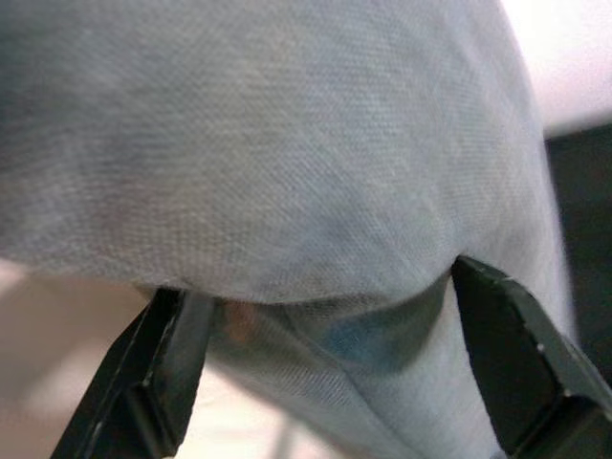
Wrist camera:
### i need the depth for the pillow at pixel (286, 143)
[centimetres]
about 6.3 centimetres

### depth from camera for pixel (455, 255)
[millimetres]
about 100 millimetres

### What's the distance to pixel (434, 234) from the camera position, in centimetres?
about 9.0 centimetres

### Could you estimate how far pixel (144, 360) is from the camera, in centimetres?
about 7.0 centimetres

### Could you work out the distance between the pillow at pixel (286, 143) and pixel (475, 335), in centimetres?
about 6.6 centimetres

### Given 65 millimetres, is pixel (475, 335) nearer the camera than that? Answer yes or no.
no

